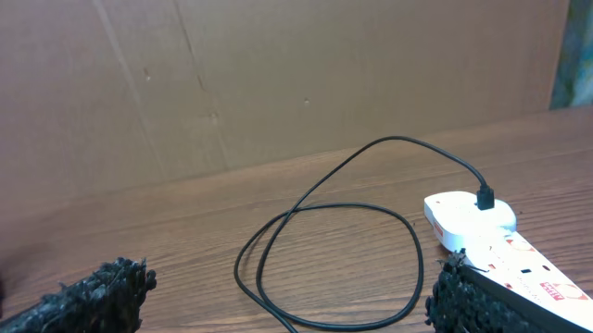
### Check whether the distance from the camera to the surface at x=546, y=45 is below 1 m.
Yep

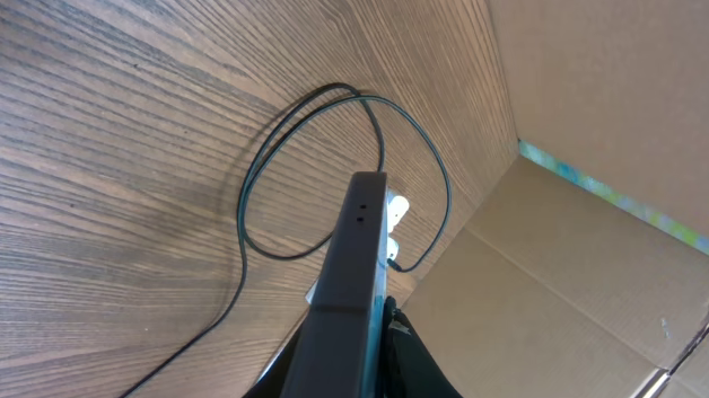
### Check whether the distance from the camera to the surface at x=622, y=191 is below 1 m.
Yep

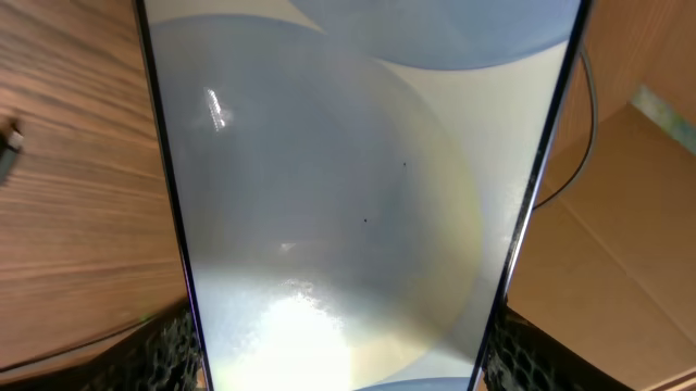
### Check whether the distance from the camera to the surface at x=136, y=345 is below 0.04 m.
Nope

